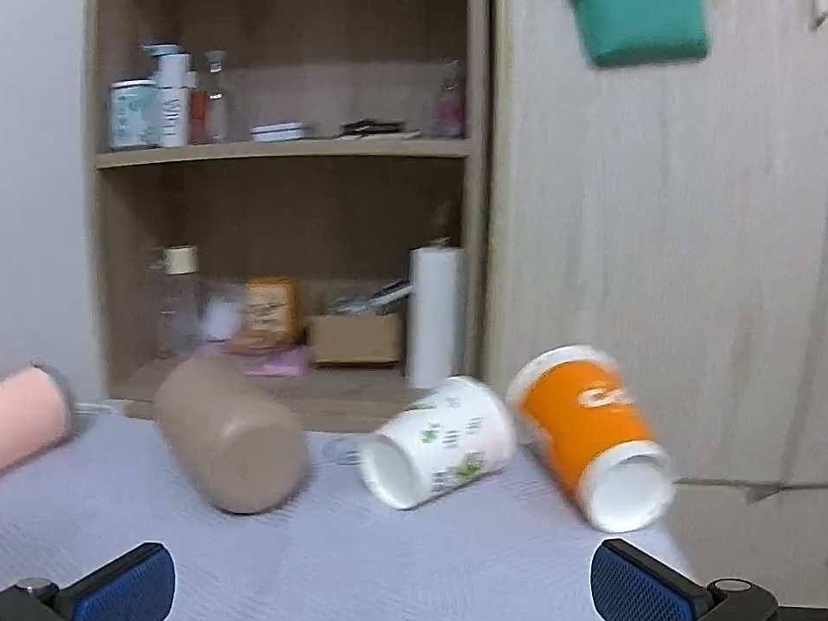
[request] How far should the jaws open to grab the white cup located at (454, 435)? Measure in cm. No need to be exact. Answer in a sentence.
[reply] I'd estimate 6 cm.
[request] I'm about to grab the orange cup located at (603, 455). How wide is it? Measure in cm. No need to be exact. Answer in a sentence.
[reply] It's about 7 cm across.
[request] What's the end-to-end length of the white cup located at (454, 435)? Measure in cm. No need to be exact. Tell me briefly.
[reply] Looks like 10 cm.
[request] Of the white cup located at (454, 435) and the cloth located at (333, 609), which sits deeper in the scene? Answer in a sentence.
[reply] The white cup is deeper.
